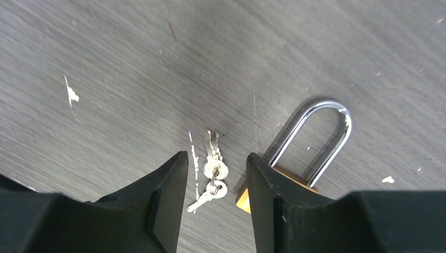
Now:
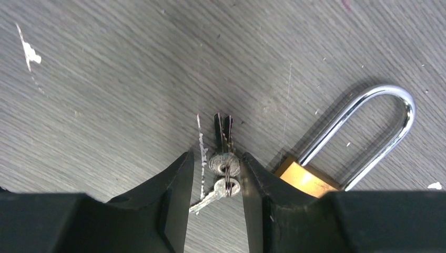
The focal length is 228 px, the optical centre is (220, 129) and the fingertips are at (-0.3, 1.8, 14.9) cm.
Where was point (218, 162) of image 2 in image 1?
[209, 167]
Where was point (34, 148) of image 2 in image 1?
[70, 163]
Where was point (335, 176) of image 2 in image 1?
[303, 175]
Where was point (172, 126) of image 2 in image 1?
[171, 141]
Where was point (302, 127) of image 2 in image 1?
[270, 137]
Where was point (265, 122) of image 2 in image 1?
[240, 134]
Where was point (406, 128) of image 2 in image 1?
[348, 133]
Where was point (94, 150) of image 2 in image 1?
[113, 162]
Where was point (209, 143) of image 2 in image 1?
[199, 153]
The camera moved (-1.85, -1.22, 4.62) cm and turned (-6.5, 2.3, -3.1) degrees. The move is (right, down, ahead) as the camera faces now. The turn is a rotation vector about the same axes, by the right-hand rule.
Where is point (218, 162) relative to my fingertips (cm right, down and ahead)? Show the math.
Match in image 1: (209, 167)
Lens distortion: small
Without the rotation = (209, 167) rotated by (6.5, -2.3, 3.1) degrees = (199, 140)
Parallax in y = 140 - 162 = -22 px
Pixels from centre = 140 - 129 = 11 px
Depth = (focal length * move down - pixels from centre * move ahead) / parallax = (228 * (-1.22) - 11 * 4.62) / (-22) = (-278.16 - 50.82) / (-22) = -328.98 / (-22) = 15.0 cm
Right of the camera = (x - centre x) * depth / focal length = (218 - 220) * 15.0 / 228 = -0.1 cm
Down from the camera = (y - centre y) * depth / focal length = (162 - 129) * 15.0 / 228 = 2.2 cm
From the fingertips = (right, down, depth) - fingertips = (-0.1, 2.2, 15.0) - (-0.3, 1.8, 14.9) = (0.2, 0.4, 0.1) cm
Between the fingers? yes
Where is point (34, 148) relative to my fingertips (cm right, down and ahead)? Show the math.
Match in image 1: (70, 163)
Lens distortion: small
Without the rotation = (70, 163) rotated by (6.5, -2.3, 3.1) degrees = (57, 129)
Parallax in x = 57 - 34 = 23 px
Pixels from centre = 57 - 220 = -163 px
Depth = (focal length * move right - pixels from centre * move ahead) / parallax = (228 * (-1.85) - (-163) * 4.62) / 23 = (-421.8 - (-753.06)) / 23 = 331.26 / 23 = 14.4 cm
Right of the camera ~ -11.9 cm
Down from the camera ~ 1.2 cm
From the fingertips = (right, down, depth) - fingertips = (-11.9, 1.2, 14.4) - (-0.3, 1.8, 14.9) = (-11.6, -0.6, -0.5) cm
Between the fingers? no
